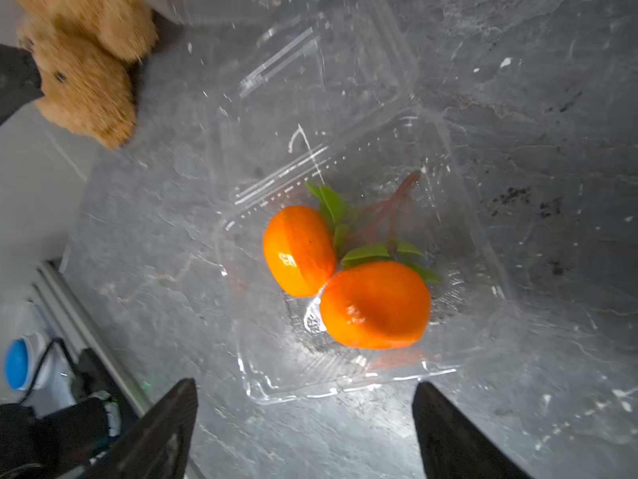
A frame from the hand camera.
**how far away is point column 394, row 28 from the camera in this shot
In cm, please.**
21.0 cm

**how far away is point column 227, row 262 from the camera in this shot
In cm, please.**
26.4 cm

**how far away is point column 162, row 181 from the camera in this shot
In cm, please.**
31.5 cm

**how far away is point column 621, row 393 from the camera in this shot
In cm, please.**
14.8 cm

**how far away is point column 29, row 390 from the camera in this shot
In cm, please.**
35.2 cm

